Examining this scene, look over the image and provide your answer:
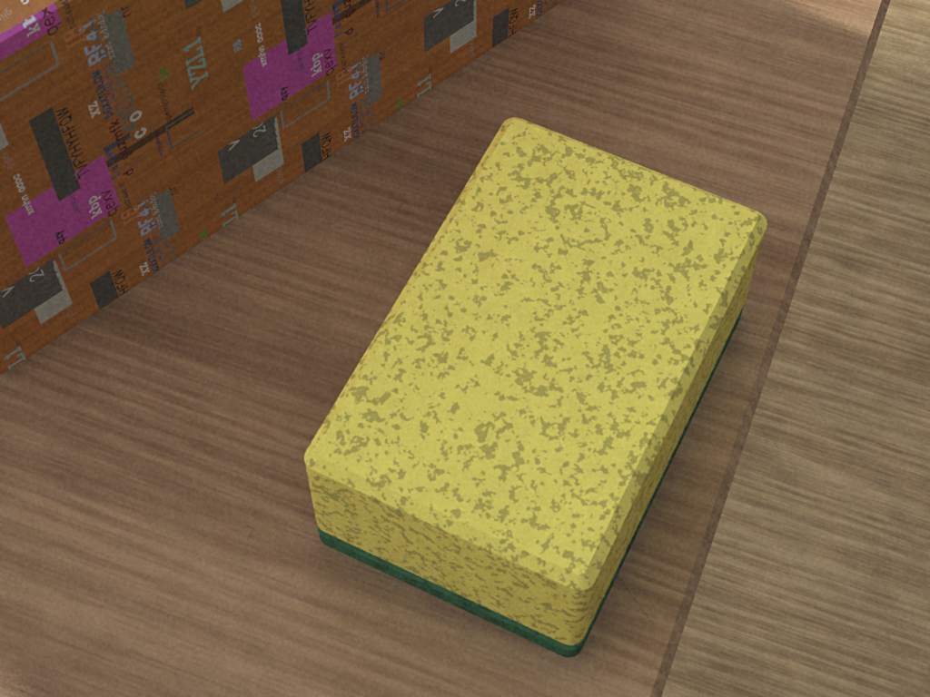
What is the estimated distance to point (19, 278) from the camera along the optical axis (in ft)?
1.063

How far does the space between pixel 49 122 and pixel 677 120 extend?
0.482 feet

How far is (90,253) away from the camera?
0.334m

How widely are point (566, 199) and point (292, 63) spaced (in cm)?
6.4

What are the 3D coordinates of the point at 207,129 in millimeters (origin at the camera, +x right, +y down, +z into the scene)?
(-52, -44, 332)

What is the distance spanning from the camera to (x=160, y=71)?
30.9 cm

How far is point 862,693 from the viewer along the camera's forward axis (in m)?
1.100

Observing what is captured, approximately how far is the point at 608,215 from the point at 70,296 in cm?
11.2

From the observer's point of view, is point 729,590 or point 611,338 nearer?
point 611,338

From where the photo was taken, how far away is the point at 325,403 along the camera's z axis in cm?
34.1

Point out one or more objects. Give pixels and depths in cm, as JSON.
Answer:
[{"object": "sponge", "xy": [534, 383], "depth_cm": 30.0}]

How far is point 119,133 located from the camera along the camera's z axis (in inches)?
12.35

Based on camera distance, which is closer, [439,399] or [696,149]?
[439,399]

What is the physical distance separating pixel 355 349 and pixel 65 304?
0.060 meters

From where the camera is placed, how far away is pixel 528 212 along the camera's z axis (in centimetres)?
31.9

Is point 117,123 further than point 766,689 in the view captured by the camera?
No

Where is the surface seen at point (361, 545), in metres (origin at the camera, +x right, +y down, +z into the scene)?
(-0.020, 0.038, 0.315)

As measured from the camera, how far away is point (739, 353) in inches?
13.65
